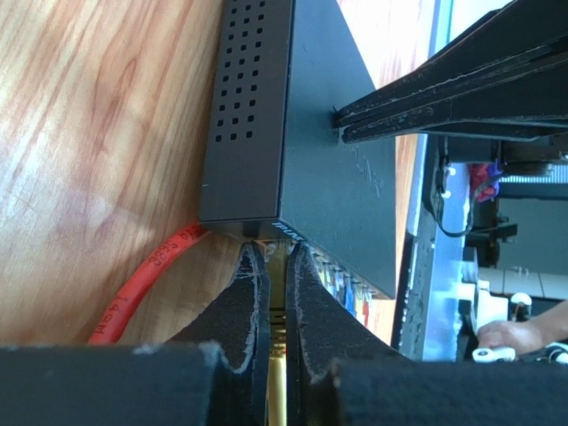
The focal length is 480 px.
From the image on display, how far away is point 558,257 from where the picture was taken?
473.6 cm

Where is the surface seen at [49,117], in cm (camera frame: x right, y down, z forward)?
(-5.0, -2.0, 10.0)

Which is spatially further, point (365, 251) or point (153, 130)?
point (365, 251)

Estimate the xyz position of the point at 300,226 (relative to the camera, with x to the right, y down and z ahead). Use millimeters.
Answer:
(5, 4, 137)

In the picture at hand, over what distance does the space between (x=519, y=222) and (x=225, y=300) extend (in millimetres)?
5505

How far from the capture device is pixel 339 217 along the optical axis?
17.2 cm

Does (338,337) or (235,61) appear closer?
(338,337)

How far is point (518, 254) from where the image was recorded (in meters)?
4.916

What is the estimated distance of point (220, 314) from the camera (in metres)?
0.090

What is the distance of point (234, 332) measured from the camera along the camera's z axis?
0.269 feet

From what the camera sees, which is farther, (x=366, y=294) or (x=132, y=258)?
(x=366, y=294)

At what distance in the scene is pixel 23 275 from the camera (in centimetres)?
9.7

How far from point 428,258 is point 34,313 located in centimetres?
51.9

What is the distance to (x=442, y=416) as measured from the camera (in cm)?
3.1

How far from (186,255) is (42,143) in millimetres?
59

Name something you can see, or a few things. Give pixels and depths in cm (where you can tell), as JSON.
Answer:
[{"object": "red cable", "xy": [137, 299]}, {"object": "switch", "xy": [291, 117], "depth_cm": 13.5}, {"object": "yellow plug", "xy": [277, 299]}]

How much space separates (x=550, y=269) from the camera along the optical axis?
4735 millimetres
